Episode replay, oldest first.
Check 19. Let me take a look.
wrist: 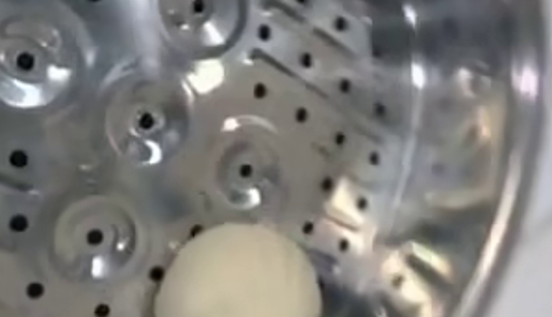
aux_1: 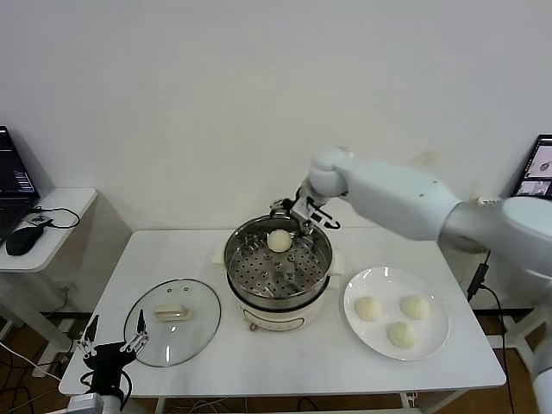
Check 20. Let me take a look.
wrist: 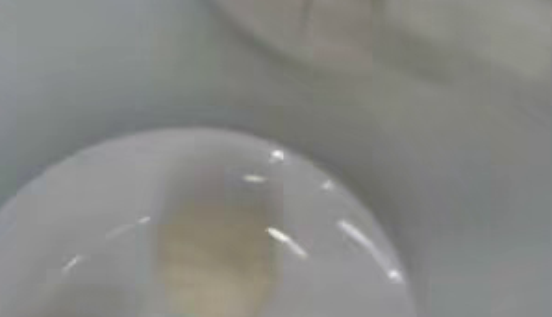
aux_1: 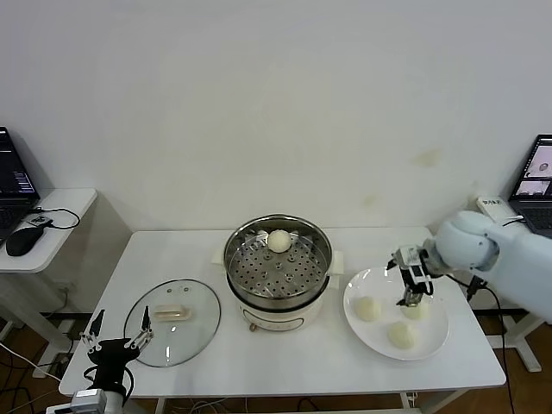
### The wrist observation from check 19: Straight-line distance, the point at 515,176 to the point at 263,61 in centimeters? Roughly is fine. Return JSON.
{"result_cm": 12}

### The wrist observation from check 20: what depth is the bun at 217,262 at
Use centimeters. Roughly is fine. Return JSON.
{"result_cm": 38}

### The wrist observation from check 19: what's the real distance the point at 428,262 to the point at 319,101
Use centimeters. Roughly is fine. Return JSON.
{"result_cm": 9}

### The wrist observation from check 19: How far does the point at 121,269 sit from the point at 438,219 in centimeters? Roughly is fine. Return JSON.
{"result_cm": 15}

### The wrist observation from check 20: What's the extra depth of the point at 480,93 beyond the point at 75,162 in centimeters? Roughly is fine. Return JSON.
{"result_cm": 13}

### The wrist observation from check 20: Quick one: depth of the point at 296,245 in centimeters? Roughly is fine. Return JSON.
{"result_cm": 40}

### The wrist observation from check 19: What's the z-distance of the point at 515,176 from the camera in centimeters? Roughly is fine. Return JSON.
{"result_cm": 27}

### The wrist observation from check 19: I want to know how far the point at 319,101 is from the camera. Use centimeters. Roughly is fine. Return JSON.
{"result_cm": 29}

